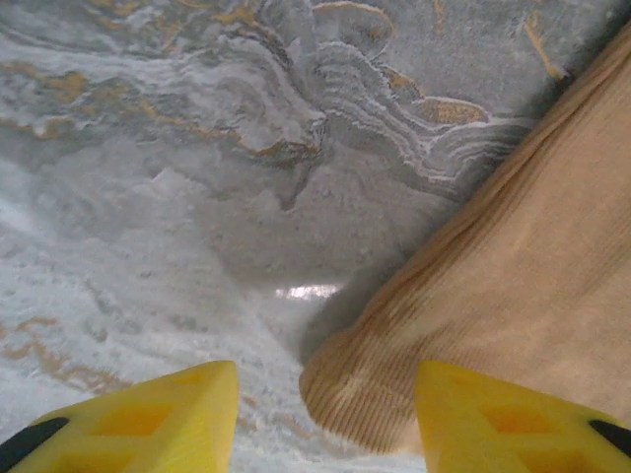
end effector tip to the ribbed tan cloth seen at (x=516, y=296) distance (cm): 5.6
